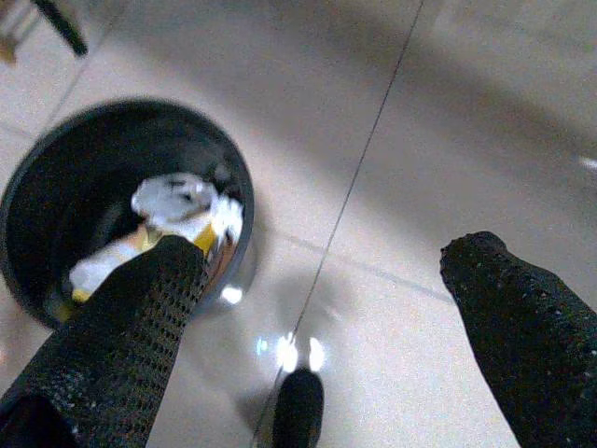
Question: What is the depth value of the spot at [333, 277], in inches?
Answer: approx. 24.0 in

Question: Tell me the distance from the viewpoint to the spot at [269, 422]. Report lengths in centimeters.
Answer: approx. 55.0 cm

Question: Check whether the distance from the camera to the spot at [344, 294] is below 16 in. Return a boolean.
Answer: false

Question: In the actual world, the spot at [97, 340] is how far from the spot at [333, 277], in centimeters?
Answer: approx. 56.2 cm

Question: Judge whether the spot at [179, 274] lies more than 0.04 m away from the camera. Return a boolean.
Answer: true

